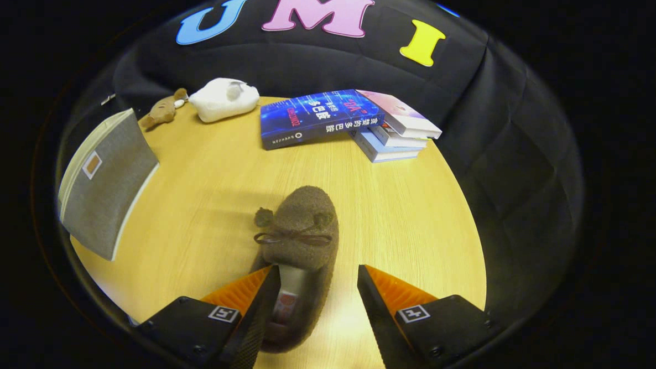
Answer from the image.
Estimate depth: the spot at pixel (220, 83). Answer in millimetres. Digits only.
341
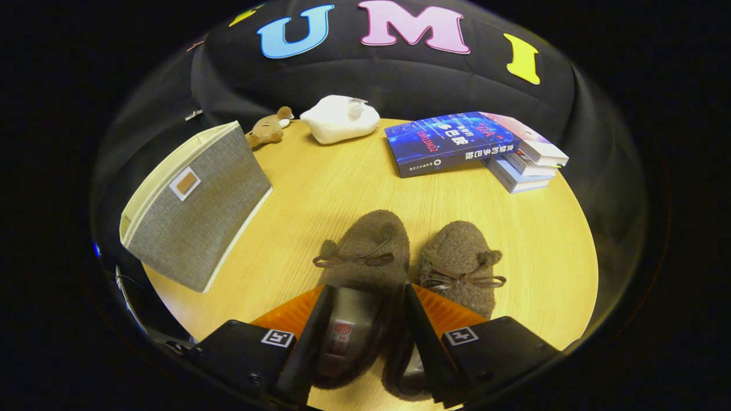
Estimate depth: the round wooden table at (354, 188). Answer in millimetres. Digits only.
335
